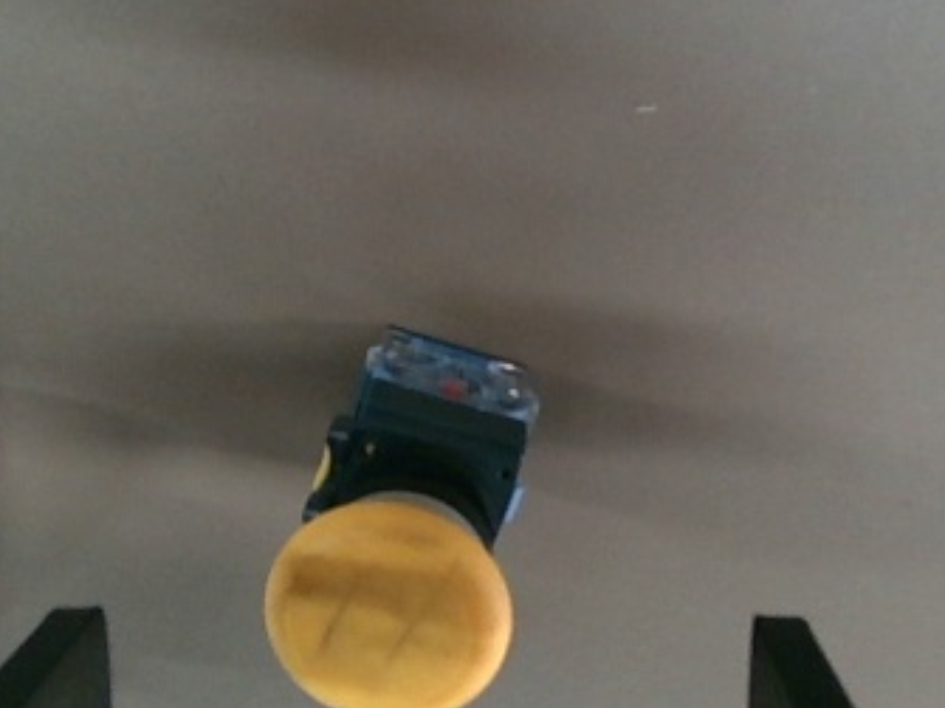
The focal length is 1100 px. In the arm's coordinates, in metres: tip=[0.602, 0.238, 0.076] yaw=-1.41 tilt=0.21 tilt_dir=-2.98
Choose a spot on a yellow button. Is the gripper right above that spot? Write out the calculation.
Yellow button: at (393, 616)
Going straight down, the gripper lands at: (441, 633)
Error right in the image: about -0.008 m
Error up in the image: about 0.003 m
Image right, in the arm's axes = (cos(yaw), sin(yaw)) = (cos(-1.41), sin(-1.41)) = (0.160, -0.987)
Image up, in the arm's axes = (-sin(yaw), cos(yaw)) = (0.987, 0.160)
Move = error right * image right + error up * image up = -0.008 * (0.160, -0.987) + 0.003 * (0.987, 0.160) = (0.002, 0.008) m
Target = tip + move = (0.602, 0.238) + (0.002, 0.008) = (0.604, 0.246) m
Length of the move = sqrt(0.002^2 + 0.008^2) = 0.008 m
Lined up (within 0.02 m)? 0.008 < 0.02, so yes
